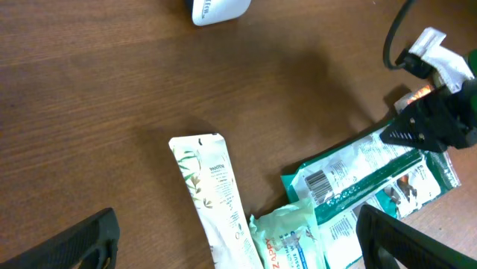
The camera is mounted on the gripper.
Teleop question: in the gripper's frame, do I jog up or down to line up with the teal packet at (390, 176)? down
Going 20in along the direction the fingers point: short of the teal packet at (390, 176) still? no
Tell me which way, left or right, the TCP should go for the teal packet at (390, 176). right
